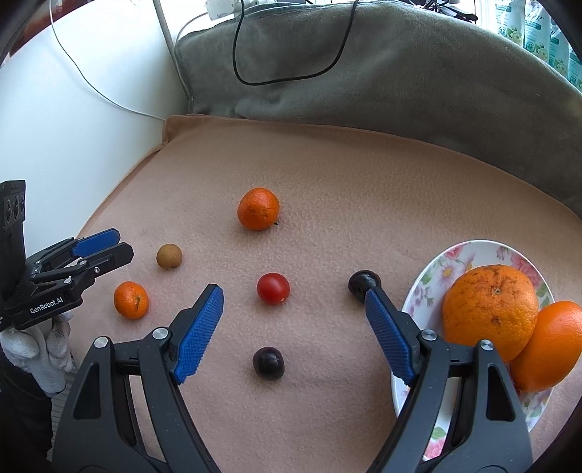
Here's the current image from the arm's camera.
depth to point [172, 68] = 0.321 m
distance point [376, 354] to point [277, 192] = 0.186 m
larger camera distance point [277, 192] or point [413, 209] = point [277, 192]
